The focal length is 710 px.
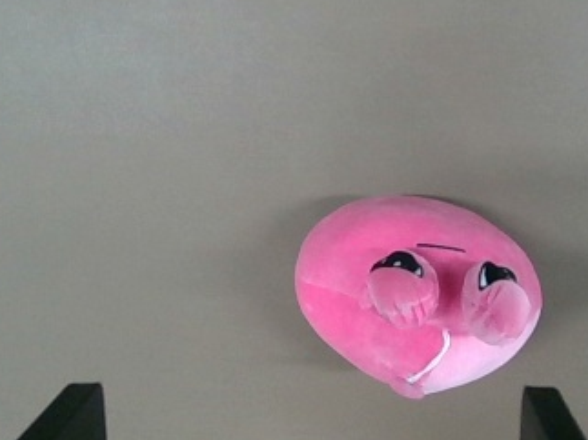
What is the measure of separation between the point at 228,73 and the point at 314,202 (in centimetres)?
13.6

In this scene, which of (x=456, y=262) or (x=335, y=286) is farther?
(x=335, y=286)

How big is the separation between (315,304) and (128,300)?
19.9cm

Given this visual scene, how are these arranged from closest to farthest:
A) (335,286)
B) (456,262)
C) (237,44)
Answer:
1. (456,262)
2. (335,286)
3. (237,44)

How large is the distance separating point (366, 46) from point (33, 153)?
1.012 ft

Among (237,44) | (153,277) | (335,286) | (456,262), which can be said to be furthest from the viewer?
(153,277)

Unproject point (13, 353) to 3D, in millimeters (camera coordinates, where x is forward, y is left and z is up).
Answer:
(676, 253, -120)

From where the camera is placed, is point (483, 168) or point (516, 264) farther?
point (483, 168)

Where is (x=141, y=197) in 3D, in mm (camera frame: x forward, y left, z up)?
(641, 134, 21)

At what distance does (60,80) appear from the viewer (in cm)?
62.8

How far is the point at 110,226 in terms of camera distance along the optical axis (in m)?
0.648

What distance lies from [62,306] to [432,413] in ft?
1.147

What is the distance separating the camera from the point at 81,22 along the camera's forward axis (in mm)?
617

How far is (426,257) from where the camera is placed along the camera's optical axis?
1.629ft

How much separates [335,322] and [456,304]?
96mm

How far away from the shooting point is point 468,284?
18.25 inches

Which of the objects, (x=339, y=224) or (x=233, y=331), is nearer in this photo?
(x=339, y=224)

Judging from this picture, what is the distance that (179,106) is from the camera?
623 millimetres

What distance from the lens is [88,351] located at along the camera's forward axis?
2.199 feet

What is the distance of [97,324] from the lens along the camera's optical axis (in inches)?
26.18

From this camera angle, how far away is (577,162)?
60.3 centimetres

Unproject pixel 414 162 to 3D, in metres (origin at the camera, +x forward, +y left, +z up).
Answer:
(0.615, -0.106, 0.051)

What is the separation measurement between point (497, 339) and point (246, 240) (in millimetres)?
267
